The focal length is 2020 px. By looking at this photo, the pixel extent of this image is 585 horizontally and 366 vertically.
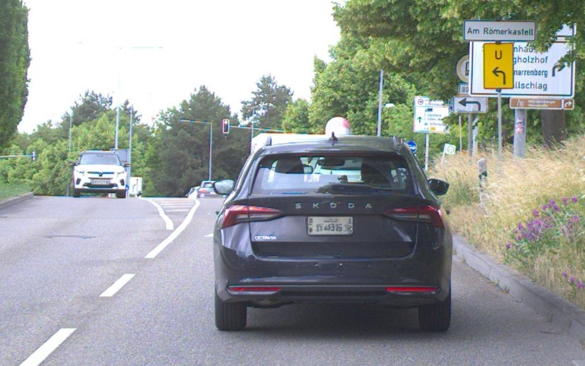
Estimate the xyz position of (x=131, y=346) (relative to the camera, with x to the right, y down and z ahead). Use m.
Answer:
(-1.13, 1.14, 14.28)

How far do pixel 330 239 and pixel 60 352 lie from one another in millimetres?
2007

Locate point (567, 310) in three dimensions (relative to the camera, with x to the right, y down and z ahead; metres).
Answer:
(2.17, 1.00, 15.98)

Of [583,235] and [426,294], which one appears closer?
[426,294]

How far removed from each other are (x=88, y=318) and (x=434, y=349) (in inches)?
134

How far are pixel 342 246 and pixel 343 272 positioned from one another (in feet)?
0.59

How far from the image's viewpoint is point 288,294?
45.2ft

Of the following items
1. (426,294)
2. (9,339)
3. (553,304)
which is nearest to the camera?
(426,294)

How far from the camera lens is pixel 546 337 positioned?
1497 cm

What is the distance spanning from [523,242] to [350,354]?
25.7 feet

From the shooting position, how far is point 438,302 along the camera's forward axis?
546 inches

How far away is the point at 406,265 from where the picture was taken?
13838mm

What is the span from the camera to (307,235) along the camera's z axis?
13403 mm

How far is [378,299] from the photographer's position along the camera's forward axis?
13.8 metres

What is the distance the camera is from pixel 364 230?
45.6 feet

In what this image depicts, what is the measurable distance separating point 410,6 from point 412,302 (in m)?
28.0

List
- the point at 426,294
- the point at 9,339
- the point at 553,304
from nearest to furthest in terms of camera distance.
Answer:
the point at 426,294, the point at 9,339, the point at 553,304

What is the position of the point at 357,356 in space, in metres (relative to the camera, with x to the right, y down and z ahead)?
(0.44, 1.15, 13.58)

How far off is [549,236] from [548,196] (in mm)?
1542

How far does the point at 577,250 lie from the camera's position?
18196mm

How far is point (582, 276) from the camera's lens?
55.6 ft

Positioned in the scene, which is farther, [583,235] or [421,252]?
[583,235]

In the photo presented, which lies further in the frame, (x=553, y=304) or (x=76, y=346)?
(x=553, y=304)
